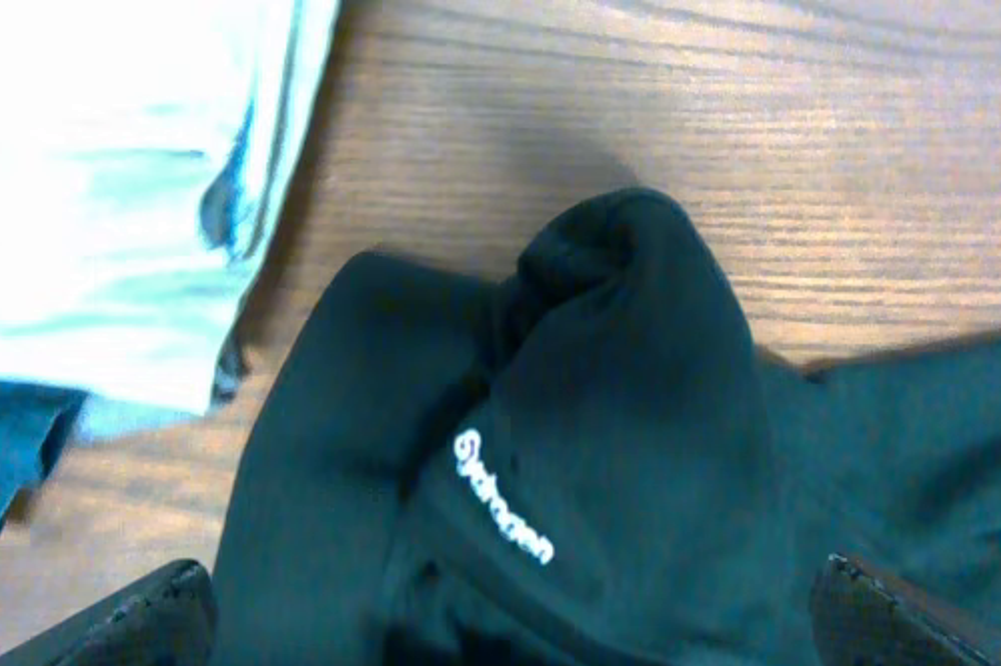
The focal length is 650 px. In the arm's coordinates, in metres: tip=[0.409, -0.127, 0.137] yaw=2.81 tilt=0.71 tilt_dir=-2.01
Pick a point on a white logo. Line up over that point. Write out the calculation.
White logo: pixel (491, 497)
Where the gripper would land: (477, 556)
Offset right in the picture ≈ 0.004 m
Offset up in the picture ≈ 0.019 m
Picture right, in the arm's axes = (cos(yaw), sin(yaw)) = (cos(2.81), sin(2.81)) = (-0.946, 0.326)
Picture up, in the arm's axes = (-sin(yaw), cos(yaw)) = (-0.326, -0.946)
Move = offset right * picture right + offset up * picture up = 0.004 * (-0.946, 0.326) + 0.019 * (-0.326, -0.946) = (-0.010, -0.017) m
New position = tip + move = (0.409, -0.127) + (-0.010, -0.017) = (0.399, -0.144) m
Length of the move = sqrt((-0.010)^2 + (-0.017)^2) = 0.01972 m
Lined up before the move (within 0.02 m)? 0.01972 < 0.02, so yes
